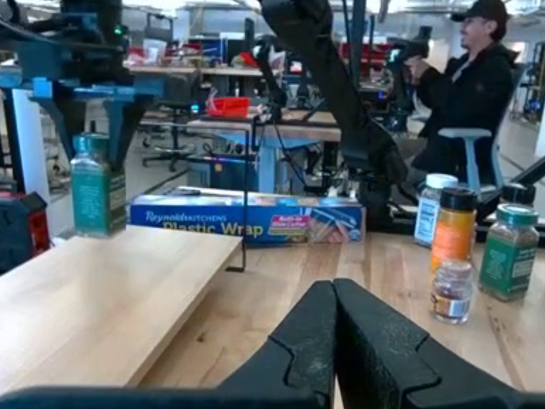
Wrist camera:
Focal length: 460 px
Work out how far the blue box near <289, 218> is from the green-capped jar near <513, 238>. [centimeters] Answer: Approx. 30.2 cm
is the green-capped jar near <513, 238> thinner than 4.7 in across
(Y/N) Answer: Y
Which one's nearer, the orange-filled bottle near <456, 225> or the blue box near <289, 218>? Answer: The orange-filled bottle
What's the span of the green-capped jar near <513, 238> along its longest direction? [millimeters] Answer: Approx. 111 mm
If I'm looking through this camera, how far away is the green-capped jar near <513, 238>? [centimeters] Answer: Approx. 52.4 cm
